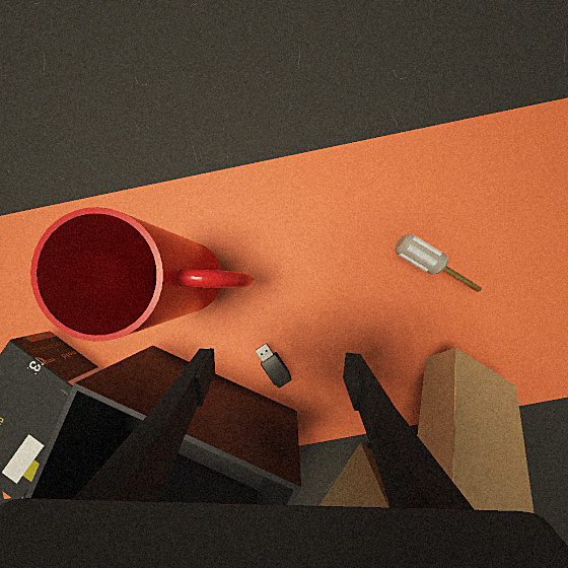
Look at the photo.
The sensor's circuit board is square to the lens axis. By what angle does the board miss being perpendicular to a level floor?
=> approx. 88°
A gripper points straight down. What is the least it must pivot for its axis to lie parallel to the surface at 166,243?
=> approx. 0°
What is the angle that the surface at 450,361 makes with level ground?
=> approx. 88°
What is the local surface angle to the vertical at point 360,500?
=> approx. 0°
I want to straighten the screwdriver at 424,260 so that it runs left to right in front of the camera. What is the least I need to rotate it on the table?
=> approx. 31°
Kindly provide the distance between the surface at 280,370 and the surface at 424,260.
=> approx. 0.155 m
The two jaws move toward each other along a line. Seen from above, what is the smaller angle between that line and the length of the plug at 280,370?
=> approx. 54°
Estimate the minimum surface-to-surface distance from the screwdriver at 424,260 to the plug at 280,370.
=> approx. 0.137 m
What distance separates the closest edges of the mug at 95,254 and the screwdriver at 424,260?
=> approx. 0.126 m
